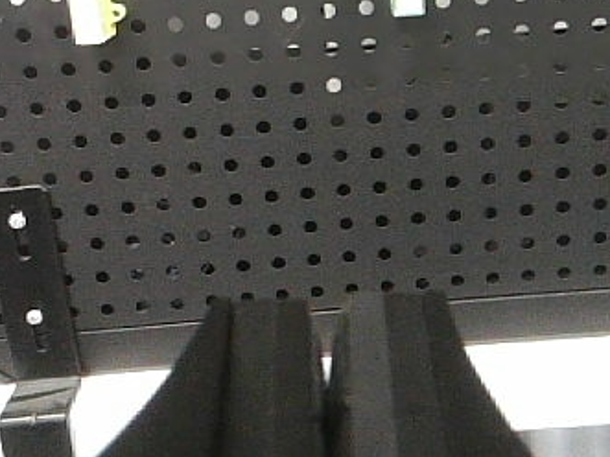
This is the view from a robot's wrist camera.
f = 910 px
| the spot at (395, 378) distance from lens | 97 mm. |
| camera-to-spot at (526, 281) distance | 409 mm. |
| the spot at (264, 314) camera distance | 109 mm. |
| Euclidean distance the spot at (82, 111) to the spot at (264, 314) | 295 mm. |
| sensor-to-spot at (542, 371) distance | 412 mm. |
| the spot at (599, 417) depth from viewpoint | 398 mm. |
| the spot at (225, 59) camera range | 374 mm. |
